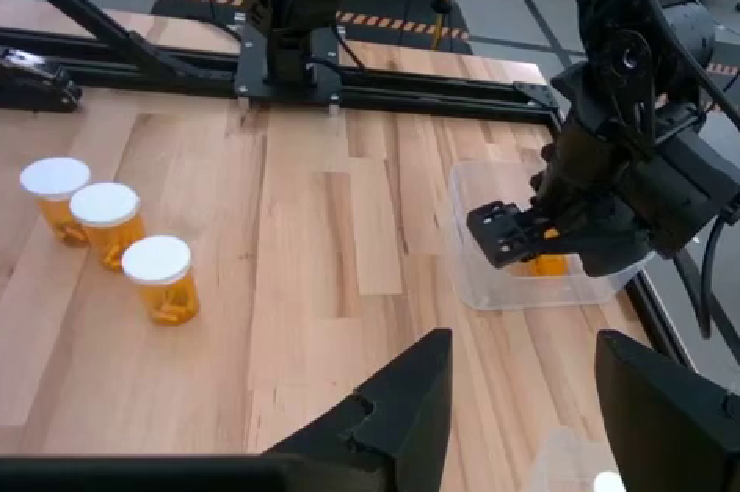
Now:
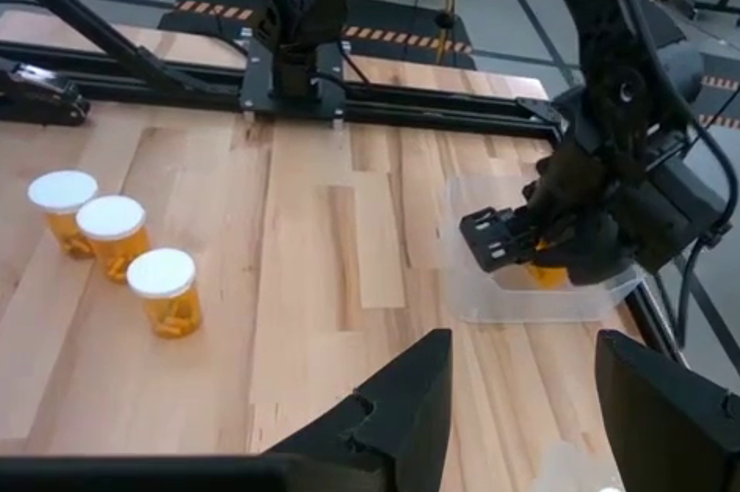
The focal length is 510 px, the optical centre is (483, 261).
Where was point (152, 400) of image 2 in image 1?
[150, 387]
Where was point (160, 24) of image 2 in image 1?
[153, 9]
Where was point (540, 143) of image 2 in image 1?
[538, 128]
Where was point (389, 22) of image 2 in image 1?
[384, 8]
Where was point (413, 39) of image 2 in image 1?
[409, 26]
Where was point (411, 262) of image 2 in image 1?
[409, 248]
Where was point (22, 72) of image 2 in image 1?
[12, 58]
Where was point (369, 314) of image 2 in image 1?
[366, 300]
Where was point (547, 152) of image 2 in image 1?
[547, 138]
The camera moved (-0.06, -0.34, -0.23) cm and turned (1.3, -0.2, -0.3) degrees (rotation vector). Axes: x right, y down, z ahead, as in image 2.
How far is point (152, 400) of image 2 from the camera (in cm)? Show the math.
In image 1: (150, 387)
Lens distortion: small
With the camera's turn undone = (150, 387) rotated by (-1.3, 0.2, 0.3) degrees = (150, 397)
Shift in y = 397 - 400 = -3 px, too small to triangulate
Depth by eye: about 38.4 cm
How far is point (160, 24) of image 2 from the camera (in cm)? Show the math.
In image 1: (153, 9)
Lens distortion: small
With the camera's turn undone = (153, 9) rotated by (-1.3, 0.2, 0.3) degrees = (160, 22)
Shift in y = 22 - 24 = -2 px, too small to triangulate
Depth by eye: about 213.6 cm
